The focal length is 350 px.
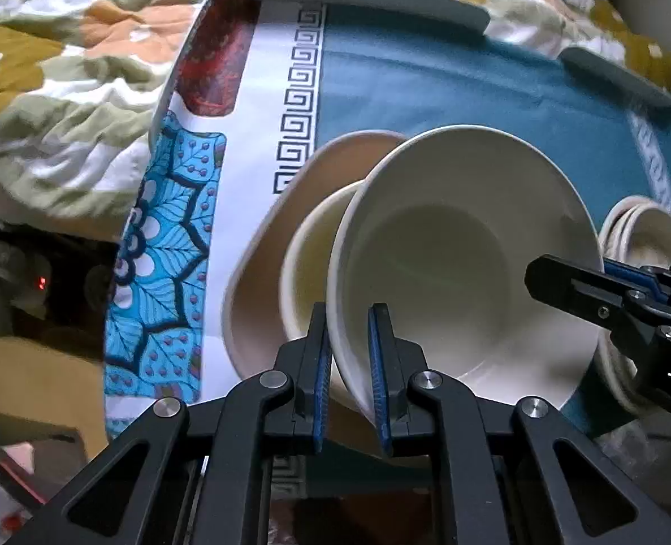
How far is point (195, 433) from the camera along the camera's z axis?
69 mm

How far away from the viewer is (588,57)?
269 mm

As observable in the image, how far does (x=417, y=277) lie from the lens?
0.494ft

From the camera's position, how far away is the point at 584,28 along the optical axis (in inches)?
22.54

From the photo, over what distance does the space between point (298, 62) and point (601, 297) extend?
26.4 cm

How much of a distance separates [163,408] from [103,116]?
48.3 cm

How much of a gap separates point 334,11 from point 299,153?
6.37 inches

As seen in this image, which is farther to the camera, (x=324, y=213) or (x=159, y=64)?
(x=159, y=64)

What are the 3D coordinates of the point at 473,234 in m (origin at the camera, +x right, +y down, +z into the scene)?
(0.063, -0.016, 0.149)

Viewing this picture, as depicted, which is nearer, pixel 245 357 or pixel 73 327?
pixel 245 357

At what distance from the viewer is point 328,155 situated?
0.164 metres

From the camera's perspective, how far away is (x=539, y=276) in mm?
125

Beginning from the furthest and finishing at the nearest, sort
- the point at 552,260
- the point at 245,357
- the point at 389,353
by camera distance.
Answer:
the point at 245,357, the point at 552,260, the point at 389,353

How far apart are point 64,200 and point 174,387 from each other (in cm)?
36.7

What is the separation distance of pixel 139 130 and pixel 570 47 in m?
0.554

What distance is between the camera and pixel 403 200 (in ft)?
0.451

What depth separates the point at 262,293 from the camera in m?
0.153

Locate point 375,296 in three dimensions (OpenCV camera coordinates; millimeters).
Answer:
(17, 10, 145)

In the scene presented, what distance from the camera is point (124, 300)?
185mm

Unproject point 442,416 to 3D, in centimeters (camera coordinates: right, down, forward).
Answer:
(2.3, 3.2, 6.9)

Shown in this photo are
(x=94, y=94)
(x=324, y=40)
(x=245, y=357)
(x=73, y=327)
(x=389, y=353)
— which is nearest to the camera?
(x=389, y=353)

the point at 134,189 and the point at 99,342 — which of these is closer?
the point at 134,189

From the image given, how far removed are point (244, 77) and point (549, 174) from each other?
0.752 feet
